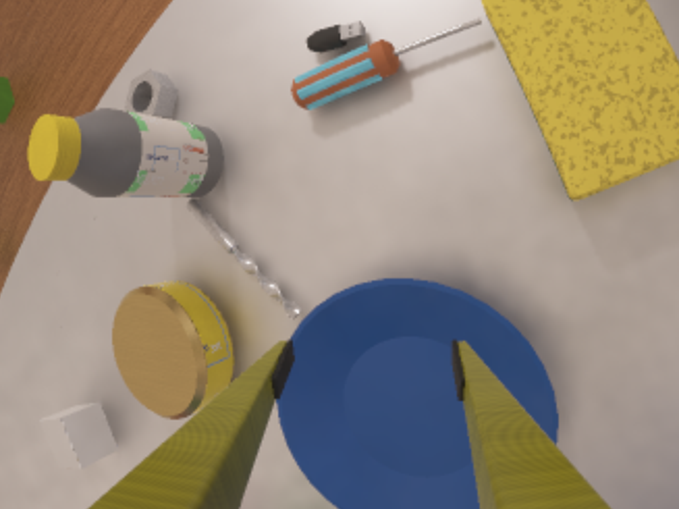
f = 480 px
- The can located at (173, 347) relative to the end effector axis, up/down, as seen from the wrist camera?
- down by 5.7 centimetres
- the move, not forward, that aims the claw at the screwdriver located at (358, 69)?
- left by 1.2 centimetres and up by 9.0 centimetres
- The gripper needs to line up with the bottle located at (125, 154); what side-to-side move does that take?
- left by 12.1 centimetres
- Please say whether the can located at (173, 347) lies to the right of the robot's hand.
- no
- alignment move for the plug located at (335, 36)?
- left by 2.6 centimetres and up by 10.9 centimetres
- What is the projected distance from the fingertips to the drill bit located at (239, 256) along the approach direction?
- approximately 11.9 centimetres
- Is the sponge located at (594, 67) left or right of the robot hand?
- right
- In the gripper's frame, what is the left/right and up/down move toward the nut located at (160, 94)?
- left by 14.3 centimetres and up by 8.5 centimetres
